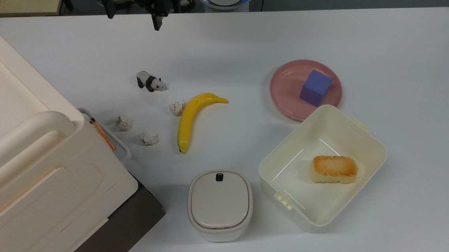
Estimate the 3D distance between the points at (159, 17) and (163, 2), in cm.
4.9
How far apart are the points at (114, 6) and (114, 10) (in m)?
0.009
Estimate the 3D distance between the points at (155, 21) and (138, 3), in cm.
4.7
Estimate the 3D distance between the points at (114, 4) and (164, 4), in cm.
12.7
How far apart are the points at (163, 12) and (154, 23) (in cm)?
4.2
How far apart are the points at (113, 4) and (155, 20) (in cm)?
9.2
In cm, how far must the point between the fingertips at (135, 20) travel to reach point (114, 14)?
4.2
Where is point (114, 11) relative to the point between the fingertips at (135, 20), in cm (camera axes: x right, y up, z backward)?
-3.9, 1.6, 0.2
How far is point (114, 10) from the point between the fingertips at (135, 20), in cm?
4.3
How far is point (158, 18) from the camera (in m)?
0.633
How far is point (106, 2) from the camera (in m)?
0.633
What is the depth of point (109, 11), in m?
0.649
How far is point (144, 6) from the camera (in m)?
0.600
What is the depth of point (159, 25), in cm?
64.9
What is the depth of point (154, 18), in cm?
63.2
